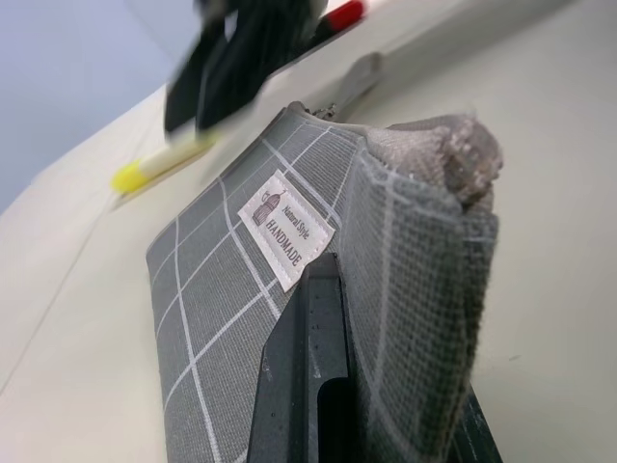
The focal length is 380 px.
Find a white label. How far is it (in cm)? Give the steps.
Position in the image: (290, 231)
Edge pixels: (261, 250), (310, 205)
Size in the image = √((310 − 261)² + (250 − 205)²) = 67 px
Real size ≈ 2.6 cm
Depth = focal length × real size / size in the image = 380 × 2.6 / 67 = 14.7 cm
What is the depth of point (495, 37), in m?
0.188
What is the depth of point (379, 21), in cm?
29.5
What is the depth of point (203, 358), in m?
0.136
